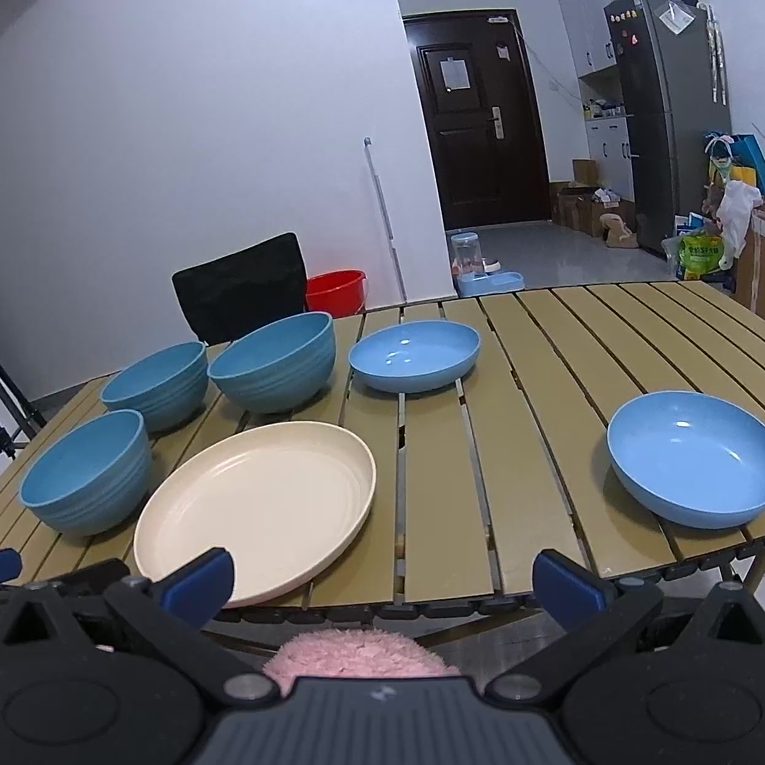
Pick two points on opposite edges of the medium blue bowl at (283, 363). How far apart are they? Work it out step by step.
Real size ≈ 12.5 cm
Edges: (223, 392), (335, 341)
Apparent size = sqrt((335 - 223)^2 + (392 - 341)^2) = 123 px
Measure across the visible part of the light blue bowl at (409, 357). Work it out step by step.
Real size ≈ 13.9 cm
Edges: (350, 364), (478, 350)
Apparent size = sqrt((478 - 350)^2 + (364 - 350)^2) = 129 px
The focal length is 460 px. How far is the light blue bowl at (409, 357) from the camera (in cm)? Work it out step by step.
Distance from the camera = focal length * real size / apparent size = 460 * 13.9 / 129 = 49.6 cm
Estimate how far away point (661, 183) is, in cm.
202.5
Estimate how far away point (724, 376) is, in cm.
37.8
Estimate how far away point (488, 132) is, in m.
3.221
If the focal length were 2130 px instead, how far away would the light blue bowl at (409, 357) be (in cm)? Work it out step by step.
Distance from the camera = focal length * real size / apparent size = 2130 * 13.9 / 129 = 229.5 cm
